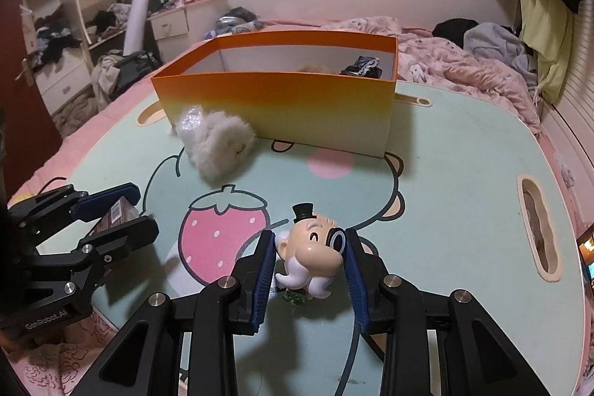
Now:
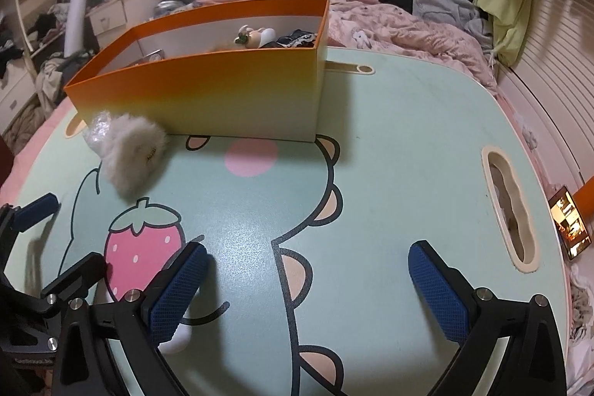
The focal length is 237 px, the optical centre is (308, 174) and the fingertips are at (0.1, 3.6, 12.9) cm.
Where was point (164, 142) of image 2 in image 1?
[253, 142]
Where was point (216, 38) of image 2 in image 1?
[295, 59]
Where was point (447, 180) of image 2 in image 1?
[487, 199]
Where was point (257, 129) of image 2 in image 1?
[337, 142]
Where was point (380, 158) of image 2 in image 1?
[435, 176]
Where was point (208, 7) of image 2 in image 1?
[286, 31]
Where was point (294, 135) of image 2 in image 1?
[368, 151]
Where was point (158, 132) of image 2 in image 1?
[250, 131]
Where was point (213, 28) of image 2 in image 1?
[291, 50]
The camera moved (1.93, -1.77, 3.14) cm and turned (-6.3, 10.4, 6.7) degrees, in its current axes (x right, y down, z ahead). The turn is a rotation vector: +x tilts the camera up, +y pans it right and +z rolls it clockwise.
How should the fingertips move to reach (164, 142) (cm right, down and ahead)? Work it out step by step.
In image 1: (253, 142)
Lens distortion: too large to triangulate
Estimated depth ≈ 14.6 cm
Right of the camera ≈ -10.3 cm
Down from the camera ≈ -2.3 cm
From the fingertips = (right, down, depth) − fingertips = (-10.3, -2.3, 14.6) − (0.1, 3.6, 12.9) = (-10.4, -5.9, 1.7) cm
Would the fingertips close on that exact spot? no
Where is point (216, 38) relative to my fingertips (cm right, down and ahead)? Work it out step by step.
In image 1: (295, 59)
Lens distortion: too large to triangulate
Estimated depth ≈ 21.1 cm
Right of the camera ≈ -9.9 cm
Down from the camera ≈ -14.7 cm
From the fingertips = (right, down, depth) − fingertips = (-9.9, -14.7, 21.1) − (0.1, 3.6, 12.9) = (-10.0, -18.3, 8.2) cm
Would the fingertips close on that exact spot? no
